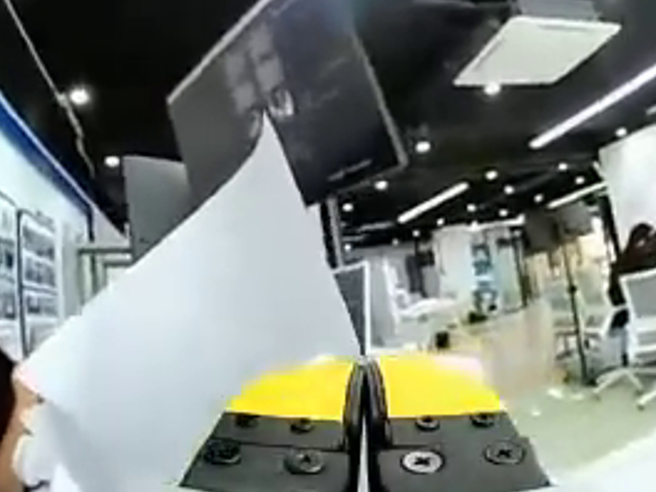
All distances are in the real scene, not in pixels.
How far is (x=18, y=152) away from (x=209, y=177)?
2868mm

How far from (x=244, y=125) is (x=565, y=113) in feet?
15.732

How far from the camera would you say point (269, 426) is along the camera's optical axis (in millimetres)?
91

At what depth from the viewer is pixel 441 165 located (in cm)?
539.7

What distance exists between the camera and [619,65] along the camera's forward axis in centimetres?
390.5

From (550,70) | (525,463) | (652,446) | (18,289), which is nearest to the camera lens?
(525,463)

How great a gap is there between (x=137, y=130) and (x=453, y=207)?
328.0 centimetres

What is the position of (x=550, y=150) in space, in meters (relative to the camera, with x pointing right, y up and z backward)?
(2.502, 1.002, -5.453)

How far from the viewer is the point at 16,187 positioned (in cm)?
309.2

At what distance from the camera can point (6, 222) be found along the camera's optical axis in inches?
113.54

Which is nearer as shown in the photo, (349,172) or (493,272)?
(349,172)

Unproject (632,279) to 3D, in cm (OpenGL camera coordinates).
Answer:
(170.8, -27.3, -263.6)

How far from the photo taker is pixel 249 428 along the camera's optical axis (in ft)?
0.298

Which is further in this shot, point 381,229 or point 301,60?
point 381,229

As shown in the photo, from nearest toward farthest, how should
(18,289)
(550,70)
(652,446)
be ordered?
(652,446) < (18,289) < (550,70)

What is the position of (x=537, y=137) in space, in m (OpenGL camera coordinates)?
(2.320, 1.129, -5.370)

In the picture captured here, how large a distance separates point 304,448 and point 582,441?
326.3cm

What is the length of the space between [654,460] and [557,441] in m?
2.620

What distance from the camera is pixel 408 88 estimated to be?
403.6cm

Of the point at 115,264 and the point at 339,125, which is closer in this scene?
the point at 339,125

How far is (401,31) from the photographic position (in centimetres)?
323.4

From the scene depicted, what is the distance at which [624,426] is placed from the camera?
8.850 feet

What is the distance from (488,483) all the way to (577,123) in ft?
18.894
